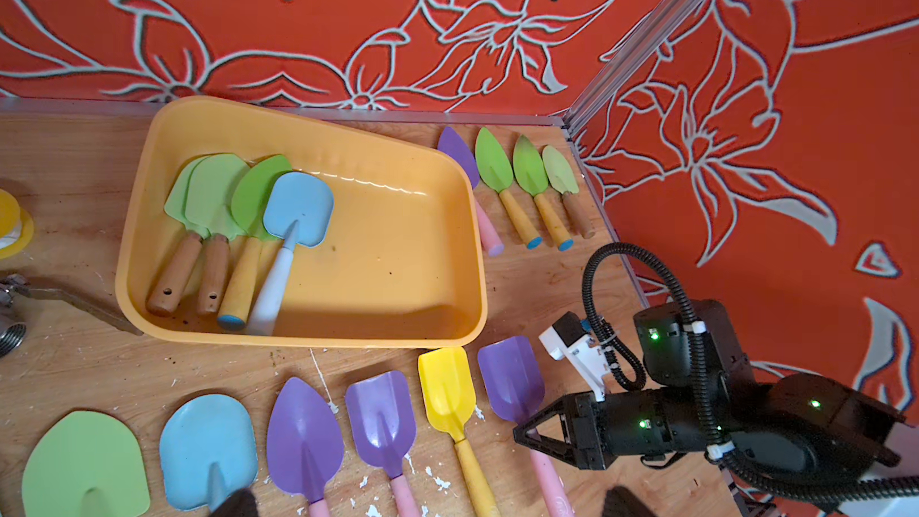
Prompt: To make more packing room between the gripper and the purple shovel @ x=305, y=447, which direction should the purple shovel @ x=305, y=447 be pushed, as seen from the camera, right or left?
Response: Left

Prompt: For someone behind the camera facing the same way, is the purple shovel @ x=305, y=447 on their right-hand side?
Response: No

